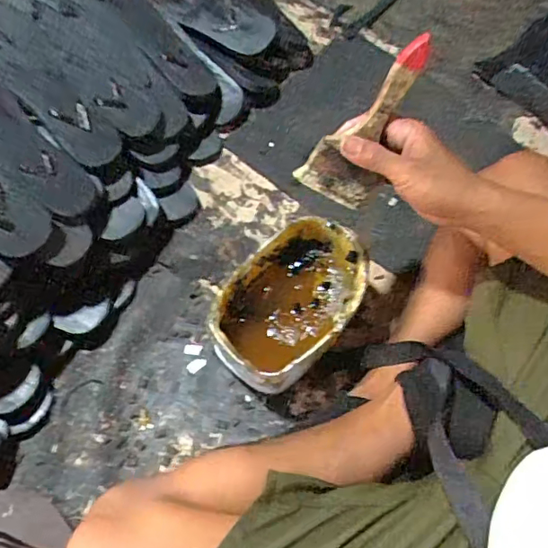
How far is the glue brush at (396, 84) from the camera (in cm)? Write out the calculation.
Edges: (431, 34), (304, 186)
Real size across the line of sight ~ 18.2 cm
Apparent size = sqrt((431 - 304)**2 + (186 - 34)**2) = 198 px
Focal length ~ 530 px
Distance from the camera = focal length * real size / apparent size = 530 * 18.2 / 198 = 48.7 cm
